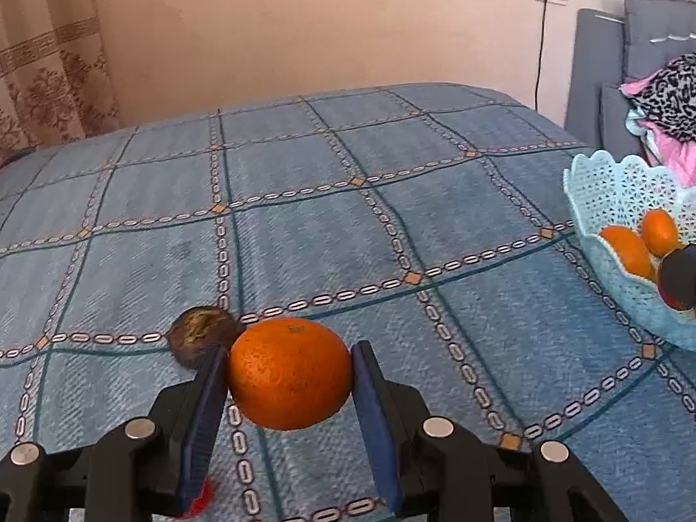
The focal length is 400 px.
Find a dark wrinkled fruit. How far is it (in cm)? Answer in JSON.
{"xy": [201, 327], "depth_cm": 21.1}
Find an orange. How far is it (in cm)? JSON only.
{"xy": [291, 377], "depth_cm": 10.6}
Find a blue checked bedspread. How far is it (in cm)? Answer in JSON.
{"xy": [402, 217], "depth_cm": 30.5}
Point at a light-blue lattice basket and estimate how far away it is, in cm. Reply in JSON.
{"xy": [606, 193], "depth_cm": 25.4}
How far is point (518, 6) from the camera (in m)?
1.031
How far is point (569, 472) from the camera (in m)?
0.056
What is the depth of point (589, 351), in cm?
18.6
